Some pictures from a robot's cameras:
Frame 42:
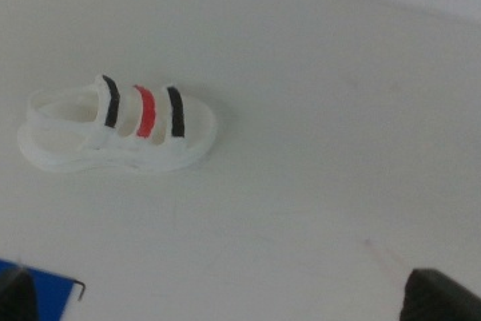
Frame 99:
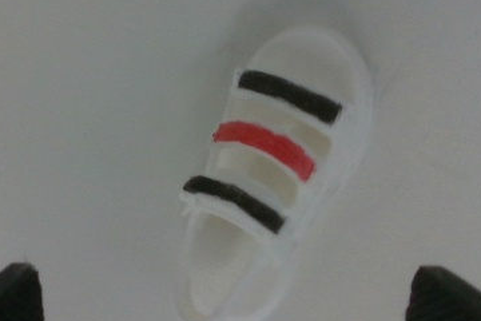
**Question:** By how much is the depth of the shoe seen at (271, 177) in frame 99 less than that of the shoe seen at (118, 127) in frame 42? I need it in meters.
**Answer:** 0.164 m

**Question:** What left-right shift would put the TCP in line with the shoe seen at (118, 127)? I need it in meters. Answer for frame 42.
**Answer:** 0.053 m to the left

